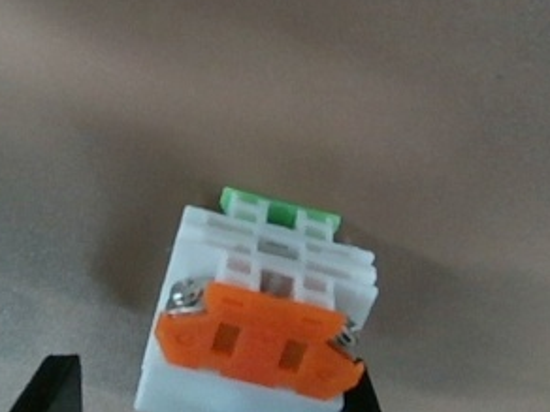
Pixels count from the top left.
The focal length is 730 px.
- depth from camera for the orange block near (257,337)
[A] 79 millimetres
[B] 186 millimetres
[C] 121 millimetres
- [C]
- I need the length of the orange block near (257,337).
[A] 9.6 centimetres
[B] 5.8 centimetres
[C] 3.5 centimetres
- [C]
